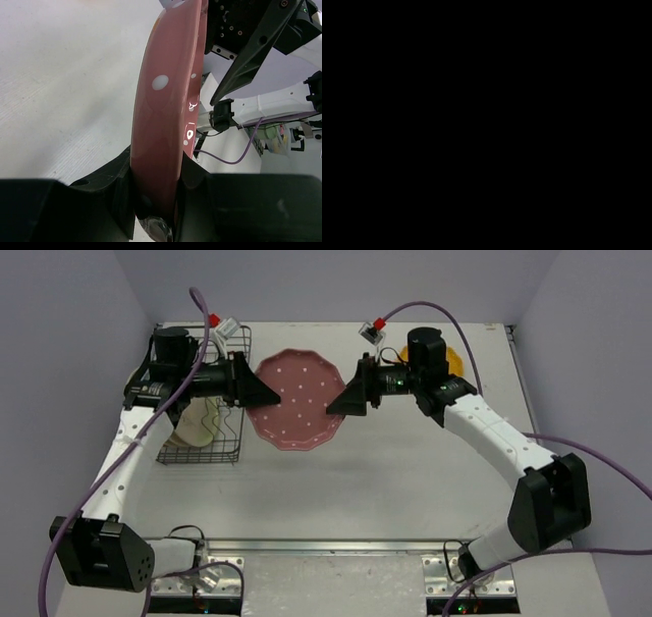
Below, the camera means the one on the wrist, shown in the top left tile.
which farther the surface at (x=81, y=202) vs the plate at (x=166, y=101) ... the plate at (x=166, y=101)
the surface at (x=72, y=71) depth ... 42.4cm
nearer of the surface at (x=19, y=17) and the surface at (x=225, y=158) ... the surface at (x=19, y=17)
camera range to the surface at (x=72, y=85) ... 41.9cm
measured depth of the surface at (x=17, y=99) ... 34.2cm
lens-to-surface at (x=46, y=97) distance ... 37.6cm
